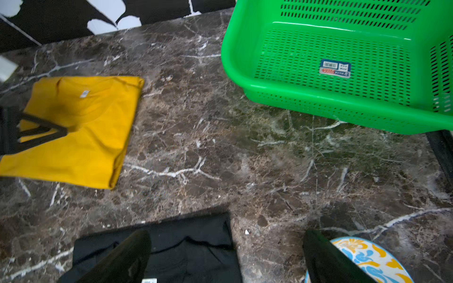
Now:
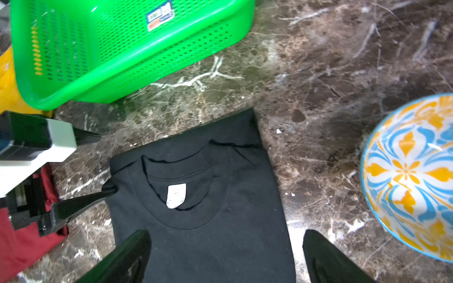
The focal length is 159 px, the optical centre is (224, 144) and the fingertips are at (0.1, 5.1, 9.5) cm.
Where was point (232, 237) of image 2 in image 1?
out of view
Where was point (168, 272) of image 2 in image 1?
out of view
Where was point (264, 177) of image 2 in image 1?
[232, 279]
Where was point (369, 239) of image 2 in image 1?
out of view
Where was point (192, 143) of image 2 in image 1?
[169, 236]
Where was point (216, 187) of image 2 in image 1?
out of view
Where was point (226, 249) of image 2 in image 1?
out of view
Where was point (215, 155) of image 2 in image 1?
[190, 253]
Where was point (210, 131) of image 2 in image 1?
[188, 227]
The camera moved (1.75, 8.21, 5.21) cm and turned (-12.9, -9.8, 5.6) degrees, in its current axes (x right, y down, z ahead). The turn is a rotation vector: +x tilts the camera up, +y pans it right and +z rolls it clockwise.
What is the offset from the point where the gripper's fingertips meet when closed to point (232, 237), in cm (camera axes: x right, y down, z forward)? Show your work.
Same point in image 1: out of view, so can't triangulate
Depth ≈ 21.4 cm
Right of the camera ≈ 1.1 cm
Down from the camera ≈ 11.7 cm
Offset = (right, down, depth) - fingertips = (1.1, 11.7, 21.4) - (0.1, 5.1, 9.5) = (1.0, 6.6, 11.9) cm
Between the fingers? no
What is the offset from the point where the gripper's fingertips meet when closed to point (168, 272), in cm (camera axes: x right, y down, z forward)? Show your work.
Same point in image 1: out of view, so can't triangulate
Depth ≈ 23.3 cm
Right of the camera ≈ -8.2 cm
Down from the camera ≈ 17.6 cm
Offset = (right, down, depth) - fingertips = (-8.2, 17.6, 23.3) - (0.1, 5.1, 9.5) = (-8.3, 12.5, 13.8) cm
Between the fingers? no
